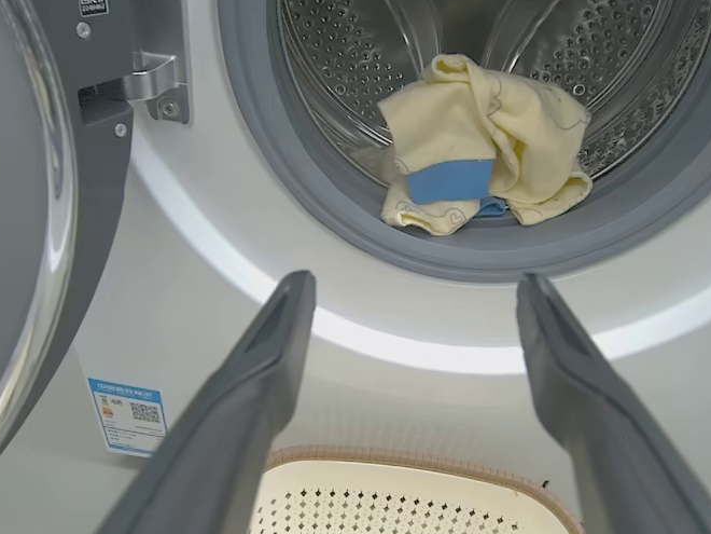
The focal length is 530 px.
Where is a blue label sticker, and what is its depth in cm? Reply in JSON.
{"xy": [128, 405], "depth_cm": 47.8}
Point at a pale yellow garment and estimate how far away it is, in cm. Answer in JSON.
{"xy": [469, 113], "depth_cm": 39.3}
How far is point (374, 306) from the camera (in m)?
0.414
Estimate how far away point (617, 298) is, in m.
0.395
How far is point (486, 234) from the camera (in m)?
0.413
